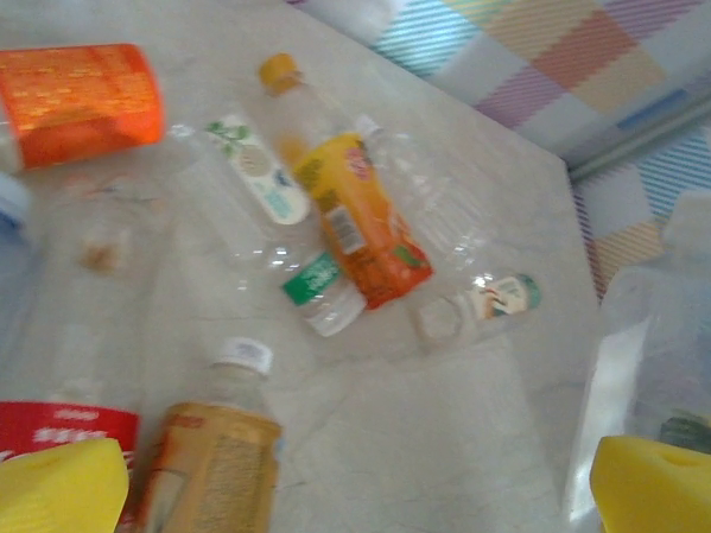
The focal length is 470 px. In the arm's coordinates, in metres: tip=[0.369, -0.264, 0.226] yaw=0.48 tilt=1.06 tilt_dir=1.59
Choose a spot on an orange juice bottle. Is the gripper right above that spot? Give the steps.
Orange juice bottle: pixel (317, 141)
Spot straight below the gripper: (110, 489)
Offset right in the image ~ 0.078 m
Offset up in the image ~ 0.231 m
Image right, in the arm's axes = (cos(yaw), sin(yaw)) = (cos(0.48), sin(0.48)) = (0.887, 0.462)
Image up, in the arm's axes = (-sin(yaw), cos(yaw)) = (-0.462, 0.887)
Move = offset right * image right + offset up * image up = 0.078 * (0.887, 0.462) + 0.231 * (-0.462, 0.887) = (-0.038, 0.241) m
Target = tip + move = (0.369, -0.264) + (-0.038, 0.241) = (0.331, -0.023) m
Length of the move = sqrt((-0.038)**2 + 0.241**2) = 0.244 m
Lined up (within 0.02 m)? 0.244 >= 0.02, so no
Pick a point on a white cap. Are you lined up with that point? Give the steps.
White cap: pixel (248, 353)
Spot straight below the gripper: (110, 489)
Offset right in the image ~ 0.048 m
Offset up in the image ~ 0.070 m
Image right, in the arm's axes = (cos(yaw), sin(yaw)) = (cos(0.48), sin(0.48)) = (0.887, 0.462)
Image up, in the arm's axes = (-sin(yaw), cos(yaw)) = (-0.462, 0.887)
Move = offset right * image right + offset up * image up = 0.048 * (0.887, 0.462) + 0.070 * (-0.462, 0.887) = (0.010, 0.084) m
Target = tip + move = (0.369, -0.264) + (0.010, 0.084) = (0.379, -0.180) m
Length of the move = sqrt(0.010**2 + 0.084**2) = 0.085 m
Lined up (within 0.02 m)? 0.085 >= 0.02, so no
